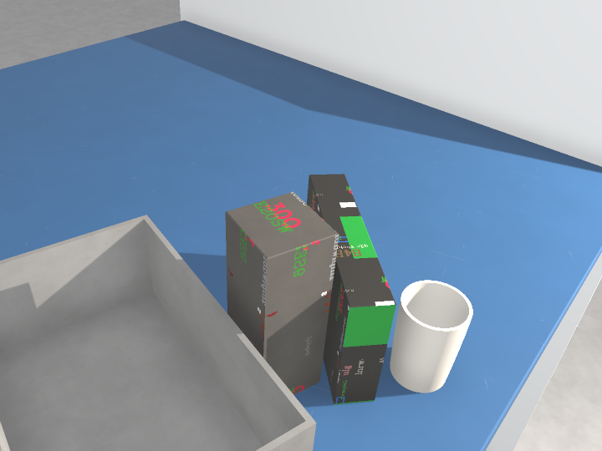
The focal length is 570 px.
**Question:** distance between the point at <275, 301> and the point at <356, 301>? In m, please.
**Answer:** 0.063

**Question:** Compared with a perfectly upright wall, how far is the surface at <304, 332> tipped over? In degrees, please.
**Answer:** 0

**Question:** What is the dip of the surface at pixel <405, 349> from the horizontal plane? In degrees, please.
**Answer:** 87

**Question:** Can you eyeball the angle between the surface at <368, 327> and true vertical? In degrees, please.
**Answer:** 0

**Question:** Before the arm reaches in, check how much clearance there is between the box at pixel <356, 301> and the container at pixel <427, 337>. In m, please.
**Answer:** 0.020

